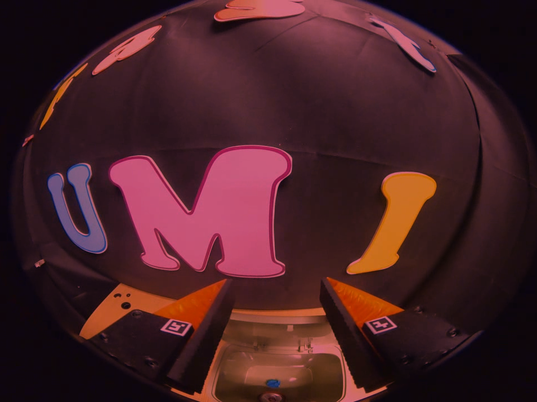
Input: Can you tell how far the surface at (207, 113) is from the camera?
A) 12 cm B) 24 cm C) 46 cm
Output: B) 24 cm
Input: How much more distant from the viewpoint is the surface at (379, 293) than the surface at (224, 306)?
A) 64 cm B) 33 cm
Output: B) 33 cm
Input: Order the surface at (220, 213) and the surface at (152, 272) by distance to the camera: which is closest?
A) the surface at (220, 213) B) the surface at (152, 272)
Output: A) the surface at (220, 213)
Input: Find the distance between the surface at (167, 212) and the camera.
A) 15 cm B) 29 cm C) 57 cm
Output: B) 29 cm
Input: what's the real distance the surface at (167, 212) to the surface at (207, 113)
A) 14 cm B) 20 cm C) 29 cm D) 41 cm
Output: B) 20 cm
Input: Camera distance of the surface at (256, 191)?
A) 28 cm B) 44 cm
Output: A) 28 cm
